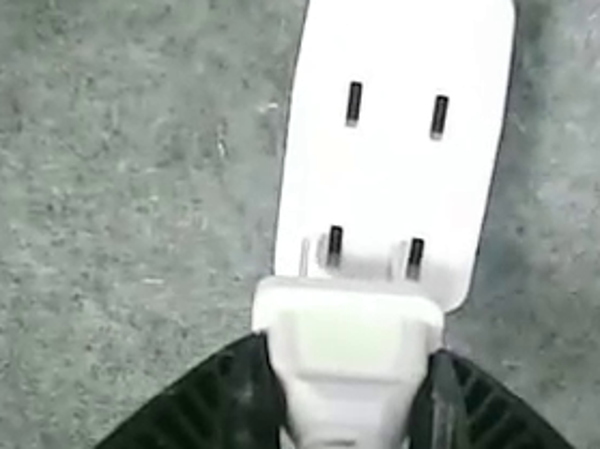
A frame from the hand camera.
The scene depth at the outlet socket at pixel [398, 157] is 13.5 cm.
Going straight from the two-prong plug at pixel [349, 379] to the outlet socket at pixel [398, 157] covers 3.2 cm.
Of the surface at [482, 136] and the surface at [235, 61], the lower depth value goes to the surface at [482, 136].
